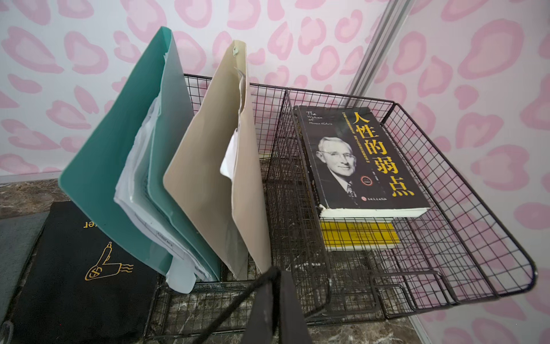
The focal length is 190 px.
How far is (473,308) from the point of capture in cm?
32.8

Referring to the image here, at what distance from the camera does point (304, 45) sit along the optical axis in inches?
16.13

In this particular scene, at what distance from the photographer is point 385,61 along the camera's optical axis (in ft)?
1.478

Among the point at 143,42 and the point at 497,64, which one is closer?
the point at 497,64

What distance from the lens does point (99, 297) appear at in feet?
1.021

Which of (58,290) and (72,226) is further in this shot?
(72,226)

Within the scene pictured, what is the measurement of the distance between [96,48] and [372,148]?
0.484 m

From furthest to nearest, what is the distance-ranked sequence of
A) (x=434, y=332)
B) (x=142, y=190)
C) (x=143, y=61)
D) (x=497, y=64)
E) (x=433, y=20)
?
1. (x=434, y=332)
2. (x=433, y=20)
3. (x=497, y=64)
4. (x=143, y=61)
5. (x=142, y=190)

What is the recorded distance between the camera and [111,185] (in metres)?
0.151

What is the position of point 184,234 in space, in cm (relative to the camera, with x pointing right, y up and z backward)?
(-7.2, -4.7, -15.7)

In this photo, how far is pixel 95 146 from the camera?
0.132 meters

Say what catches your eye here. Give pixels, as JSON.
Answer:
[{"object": "wire basket", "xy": [446, 268]}]

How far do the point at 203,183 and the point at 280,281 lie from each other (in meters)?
0.117

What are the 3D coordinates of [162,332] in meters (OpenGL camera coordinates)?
(-0.176, -0.238, -0.307)

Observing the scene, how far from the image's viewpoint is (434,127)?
36.7 centimetres

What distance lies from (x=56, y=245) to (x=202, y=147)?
382 mm

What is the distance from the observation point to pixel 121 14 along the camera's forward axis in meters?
0.302

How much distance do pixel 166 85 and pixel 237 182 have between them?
4.71 inches
